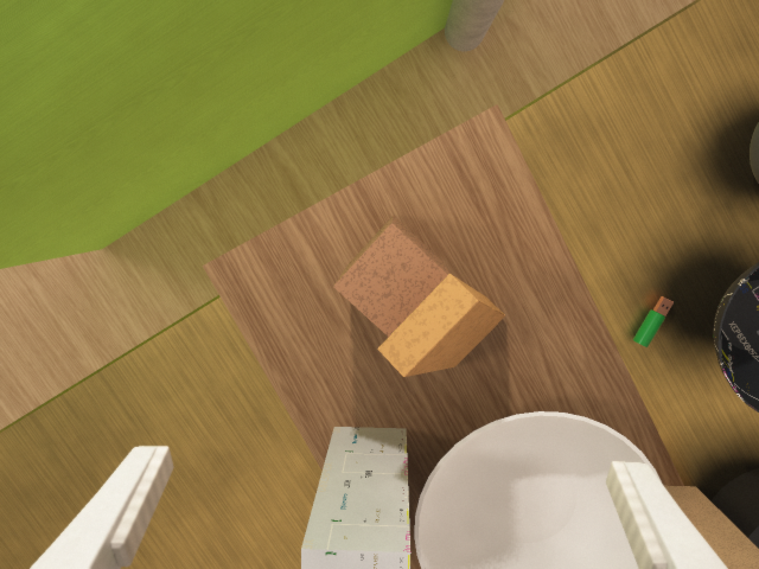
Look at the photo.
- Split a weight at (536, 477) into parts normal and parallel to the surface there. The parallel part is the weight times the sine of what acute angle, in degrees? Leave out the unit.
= 0
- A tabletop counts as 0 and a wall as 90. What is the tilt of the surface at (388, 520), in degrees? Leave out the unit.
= 90
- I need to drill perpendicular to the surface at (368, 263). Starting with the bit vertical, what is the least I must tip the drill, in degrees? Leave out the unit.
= 0
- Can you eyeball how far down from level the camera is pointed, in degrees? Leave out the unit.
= 81
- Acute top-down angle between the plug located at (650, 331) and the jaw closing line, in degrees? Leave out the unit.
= 65
